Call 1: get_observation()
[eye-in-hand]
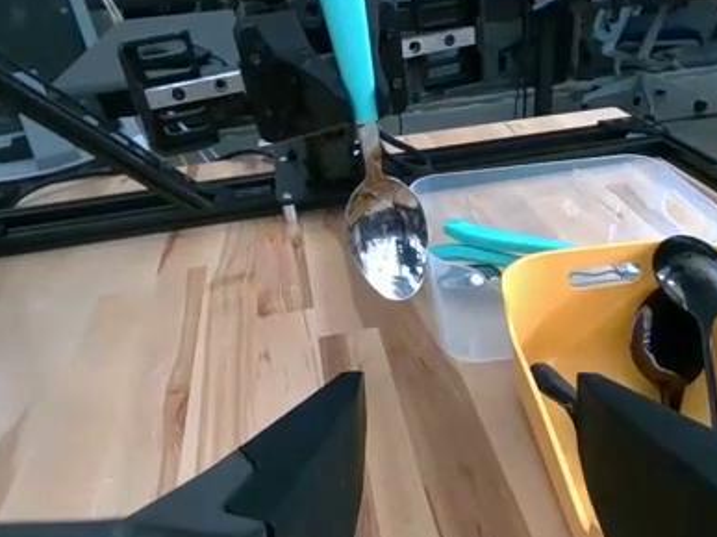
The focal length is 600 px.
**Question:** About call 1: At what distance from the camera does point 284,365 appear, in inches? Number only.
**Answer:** 16.4

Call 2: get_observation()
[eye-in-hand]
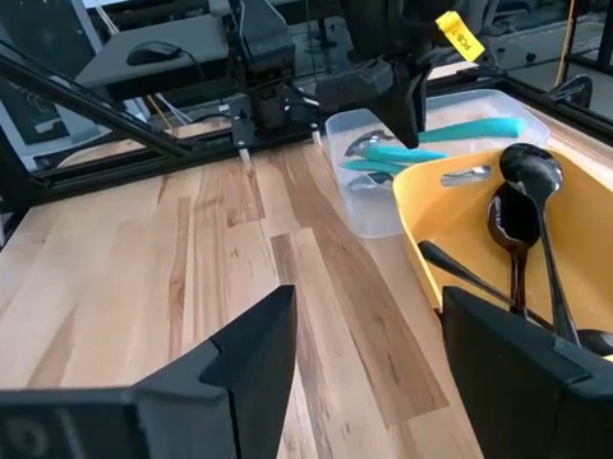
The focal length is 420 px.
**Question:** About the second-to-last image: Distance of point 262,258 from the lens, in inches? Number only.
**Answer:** 21.6

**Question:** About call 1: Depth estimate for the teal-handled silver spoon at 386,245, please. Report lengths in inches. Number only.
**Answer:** 10.4

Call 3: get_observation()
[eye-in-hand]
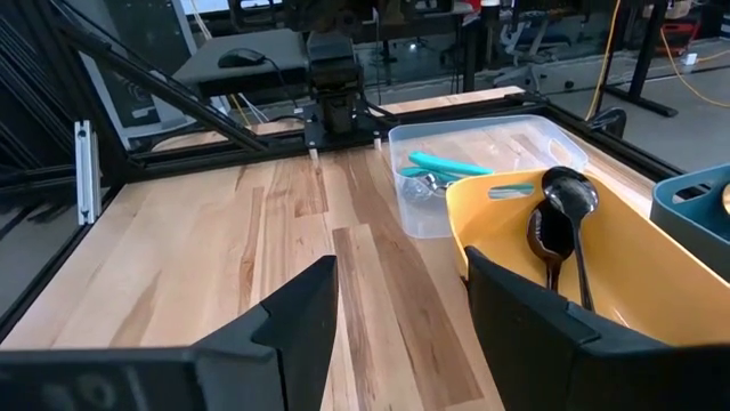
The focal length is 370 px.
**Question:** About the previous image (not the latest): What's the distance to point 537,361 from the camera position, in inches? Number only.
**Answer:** 2.5

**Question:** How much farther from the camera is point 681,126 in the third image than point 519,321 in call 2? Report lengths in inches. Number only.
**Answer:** 92.8

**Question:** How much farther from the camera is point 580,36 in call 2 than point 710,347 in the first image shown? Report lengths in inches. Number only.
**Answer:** 110.3

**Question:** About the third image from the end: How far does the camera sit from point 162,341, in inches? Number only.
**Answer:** 18.0

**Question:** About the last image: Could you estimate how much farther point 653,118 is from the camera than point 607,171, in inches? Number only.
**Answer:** 82.2

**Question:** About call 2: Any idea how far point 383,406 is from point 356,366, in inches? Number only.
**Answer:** 1.4

